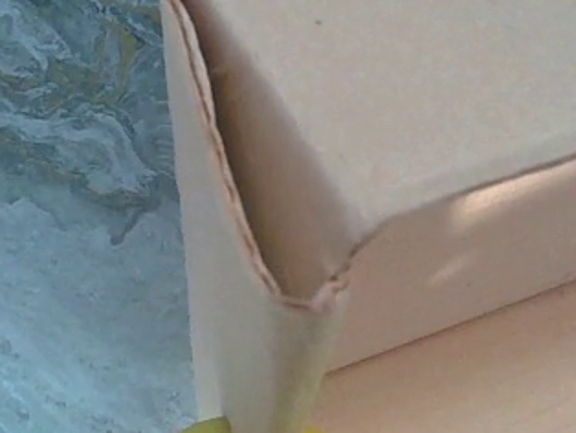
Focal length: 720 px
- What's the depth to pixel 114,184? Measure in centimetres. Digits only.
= 20
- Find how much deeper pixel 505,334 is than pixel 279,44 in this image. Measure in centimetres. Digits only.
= 10
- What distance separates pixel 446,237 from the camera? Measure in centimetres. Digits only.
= 13
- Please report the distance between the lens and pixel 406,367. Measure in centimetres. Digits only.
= 15
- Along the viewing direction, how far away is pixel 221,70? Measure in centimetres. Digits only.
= 6
